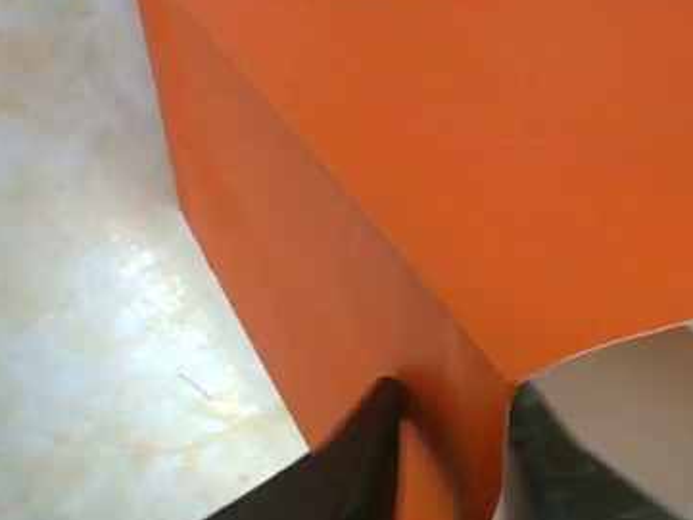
Between pixel 444,434 and pixel 617,135, the nearer to the camera turns out to be pixel 444,434.
The actual distance between pixel 617,135 and pixel 290,169 is close to 0.066 m.
The distance from the camera to pixel 379,162 is 0.151 m.
